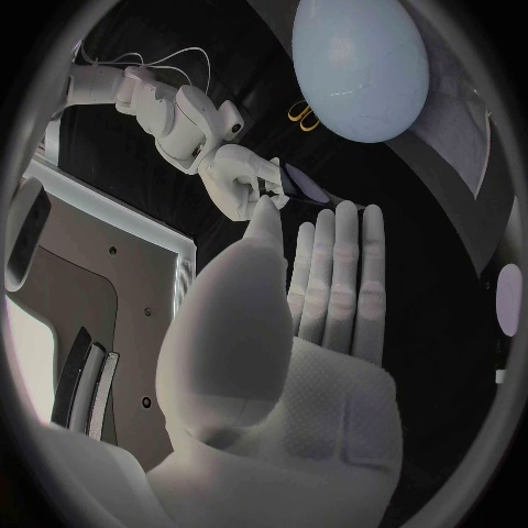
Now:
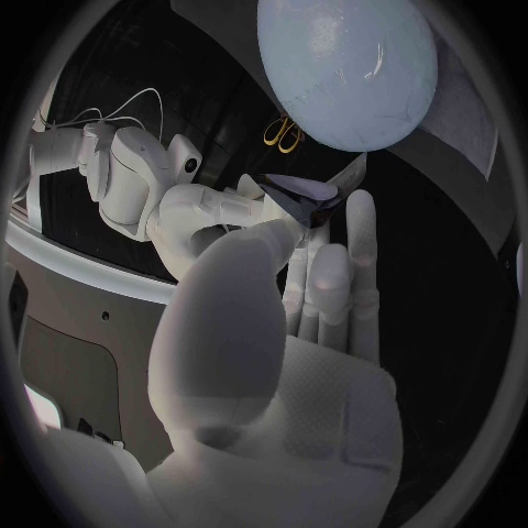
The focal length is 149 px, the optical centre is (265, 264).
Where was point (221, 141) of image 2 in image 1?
[248, 105]
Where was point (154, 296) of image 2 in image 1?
[163, 242]
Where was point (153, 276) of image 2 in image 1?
[163, 222]
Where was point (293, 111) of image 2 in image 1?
[308, 100]
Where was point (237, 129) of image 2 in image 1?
[265, 98]
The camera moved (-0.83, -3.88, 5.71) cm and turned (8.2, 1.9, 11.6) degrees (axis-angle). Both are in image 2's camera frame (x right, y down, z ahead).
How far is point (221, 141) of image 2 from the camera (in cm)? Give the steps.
Same point in image 1: (248, 105)
Lens distortion: too large to triangulate
Estimated depth ≈ 98.0 cm
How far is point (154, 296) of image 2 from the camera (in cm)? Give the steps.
Same point in image 1: (163, 242)
Lens distortion: too large to triangulate
Estimated depth ≈ 127.5 cm
